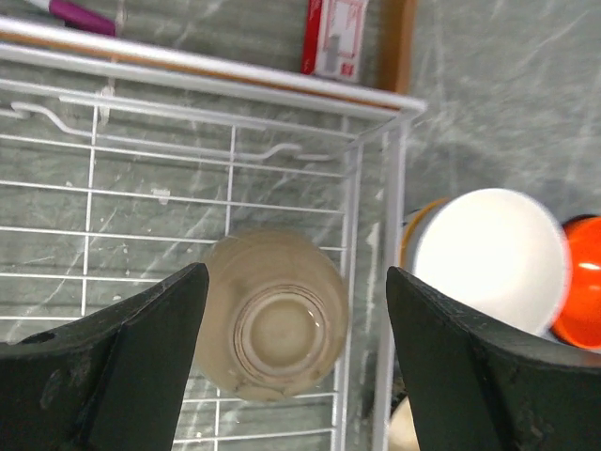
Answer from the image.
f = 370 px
Q: Need depth of point <531, 284> from the camera. Give it in meters.
A: Approx. 0.261 meters.
Q: I need the actual distance from point <312, 371> to point <69, 73>, not the on-screen one. Give it in meters.
A: Approx. 0.262 meters.
Q: Point <398, 217> is how far from the camera? Give it in meters.
A: Approx. 0.210 meters.
Q: Measured from the camera, is point <399, 250> farther than point <433, 248>?
A: Nope.
Q: Okay, point <69, 73> versus point <312, 371>: which one's closer to the camera?
A: Point <312, 371>.
Q: Give the depth of point <404, 284> relative to the camera. Give it in meters.
A: Approx. 0.126 meters.
